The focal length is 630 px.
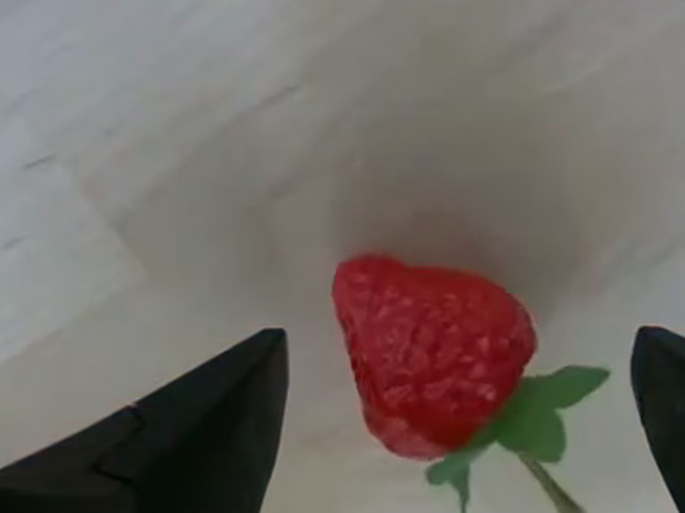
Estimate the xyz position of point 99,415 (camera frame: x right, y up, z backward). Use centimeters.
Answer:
(-4.7, -3.1, -12.5)

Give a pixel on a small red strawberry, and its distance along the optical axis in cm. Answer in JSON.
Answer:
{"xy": [429, 355], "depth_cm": 9.6}

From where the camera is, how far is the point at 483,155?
10.4 centimetres

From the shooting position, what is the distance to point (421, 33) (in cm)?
9.7

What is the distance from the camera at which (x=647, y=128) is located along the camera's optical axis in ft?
0.34

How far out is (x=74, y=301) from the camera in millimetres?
116

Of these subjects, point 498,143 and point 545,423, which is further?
point 545,423

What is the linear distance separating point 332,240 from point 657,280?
6.1 cm

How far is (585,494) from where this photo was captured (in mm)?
132

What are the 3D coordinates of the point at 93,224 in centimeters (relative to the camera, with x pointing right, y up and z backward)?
(-4.2, 0.6, -11.0)

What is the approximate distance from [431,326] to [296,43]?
4.9cm

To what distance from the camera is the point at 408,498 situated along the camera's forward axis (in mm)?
133

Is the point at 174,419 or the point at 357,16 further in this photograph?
the point at 357,16

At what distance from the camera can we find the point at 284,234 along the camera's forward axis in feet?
0.36

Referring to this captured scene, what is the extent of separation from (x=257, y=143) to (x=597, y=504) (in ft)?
0.34

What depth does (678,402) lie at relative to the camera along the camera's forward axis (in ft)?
0.26

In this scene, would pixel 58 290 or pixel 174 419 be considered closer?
pixel 174 419
